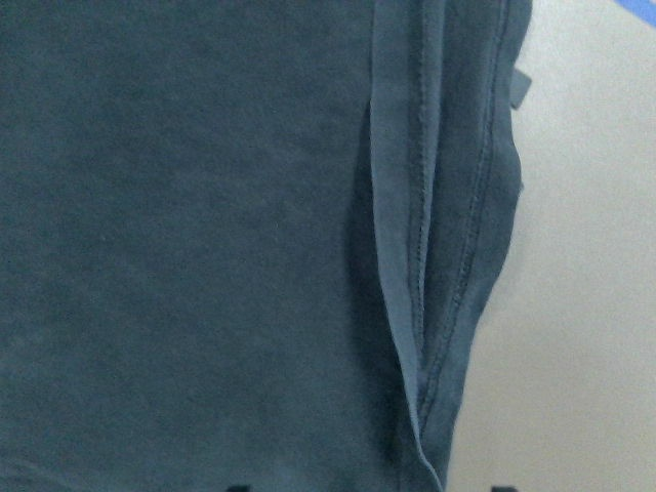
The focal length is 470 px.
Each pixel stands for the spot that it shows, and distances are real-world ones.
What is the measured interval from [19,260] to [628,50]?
11.43 inches

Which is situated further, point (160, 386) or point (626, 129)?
point (626, 129)

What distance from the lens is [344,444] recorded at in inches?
8.29

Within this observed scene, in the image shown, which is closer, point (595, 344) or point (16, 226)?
point (16, 226)

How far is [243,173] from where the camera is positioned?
0.200m

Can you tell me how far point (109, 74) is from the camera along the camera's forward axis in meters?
0.191

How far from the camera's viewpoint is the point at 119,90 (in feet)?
0.631

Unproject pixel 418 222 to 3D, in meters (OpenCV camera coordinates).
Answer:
(0.039, -0.010, 0.209)

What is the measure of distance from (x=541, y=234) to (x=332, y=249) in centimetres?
10.1

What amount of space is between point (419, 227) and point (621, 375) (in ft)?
0.425

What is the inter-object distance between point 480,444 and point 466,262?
87 millimetres

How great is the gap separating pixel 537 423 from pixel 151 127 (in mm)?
222

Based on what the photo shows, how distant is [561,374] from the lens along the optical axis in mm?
229

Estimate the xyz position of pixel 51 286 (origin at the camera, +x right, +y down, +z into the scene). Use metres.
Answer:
(-0.113, 0.017, 0.193)

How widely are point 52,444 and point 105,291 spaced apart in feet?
0.216

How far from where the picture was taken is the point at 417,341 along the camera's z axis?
0.700 feet

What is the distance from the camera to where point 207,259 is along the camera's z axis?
0.193m

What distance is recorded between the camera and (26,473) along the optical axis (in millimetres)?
193

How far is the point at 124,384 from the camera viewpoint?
19.7cm

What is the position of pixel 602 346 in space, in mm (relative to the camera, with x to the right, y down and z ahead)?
(133, 50, 231)
